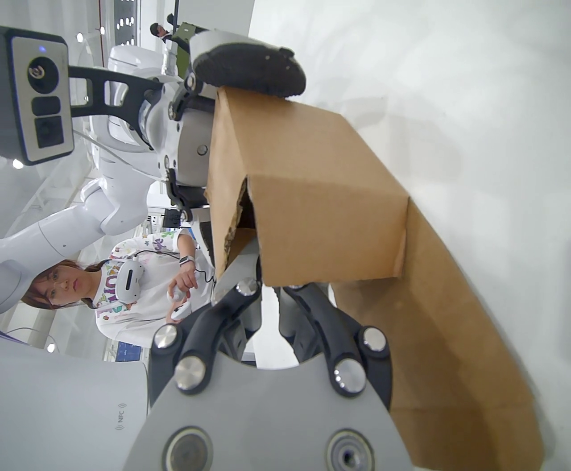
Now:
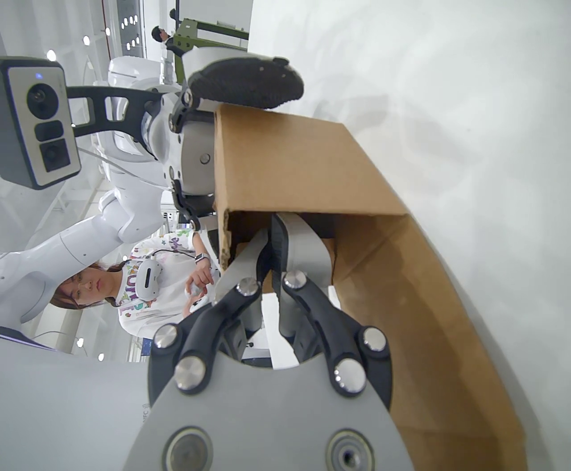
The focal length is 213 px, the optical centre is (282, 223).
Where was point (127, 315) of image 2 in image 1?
[105, 317]
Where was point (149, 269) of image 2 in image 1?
[130, 270]
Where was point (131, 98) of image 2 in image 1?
[131, 85]
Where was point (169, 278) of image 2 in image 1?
[151, 281]
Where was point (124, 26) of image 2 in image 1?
[119, 26]
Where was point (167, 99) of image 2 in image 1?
[168, 87]
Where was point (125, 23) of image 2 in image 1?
[121, 24]
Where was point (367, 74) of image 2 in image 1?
[365, 74]
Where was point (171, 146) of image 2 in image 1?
[168, 134]
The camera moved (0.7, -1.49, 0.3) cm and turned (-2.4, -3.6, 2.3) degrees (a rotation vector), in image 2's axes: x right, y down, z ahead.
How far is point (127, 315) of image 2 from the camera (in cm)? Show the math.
Match in image 1: (105, 317)
Lens distortion: too large to triangulate
Depth by eye ≈ 77.5 cm
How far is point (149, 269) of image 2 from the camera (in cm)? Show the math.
Match in image 1: (130, 270)
Lens distortion: small
Without the rotation = (130, 270) rotated by (2.4, 3.6, -2.3) degrees = (152, 264)
Parallax in y = 264 - 269 = -5 px, too small to triangulate
Depth by eye ≈ 80.8 cm
